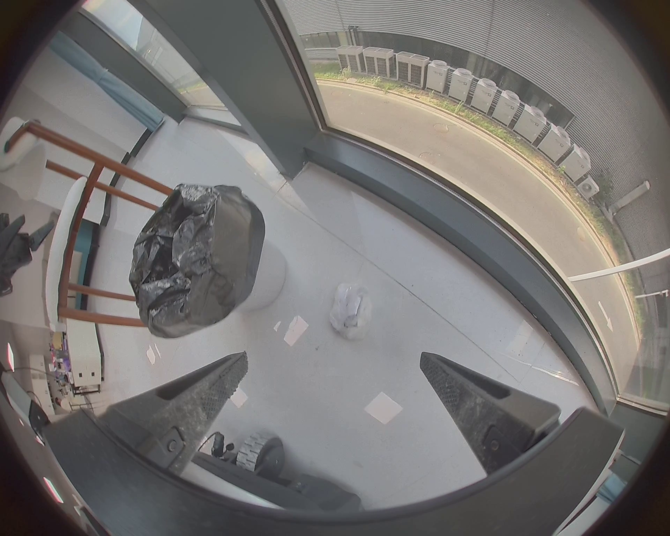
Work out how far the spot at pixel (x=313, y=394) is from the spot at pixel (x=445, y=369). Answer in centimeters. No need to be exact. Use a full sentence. The vector from the spot at pixel (x=313, y=394) to the spot at pixel (x=445, y=369) has a length of 39 cm.
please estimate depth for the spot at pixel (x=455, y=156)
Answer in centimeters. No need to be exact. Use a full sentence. The spot at pixel (x=455, y=156) has a depth from the camera of 25 cm.
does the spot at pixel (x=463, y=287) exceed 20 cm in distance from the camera yep
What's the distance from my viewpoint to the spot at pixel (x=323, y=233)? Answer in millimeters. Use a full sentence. The spot at pixel (x=323, y=233) appears at a camera distance of 416 mm.
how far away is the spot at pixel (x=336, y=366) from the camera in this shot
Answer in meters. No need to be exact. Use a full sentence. Relative to the camera, the spot at pixel (x=336, y=366) sits at a depth of 0.36 m.
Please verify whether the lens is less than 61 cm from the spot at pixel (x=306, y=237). yep
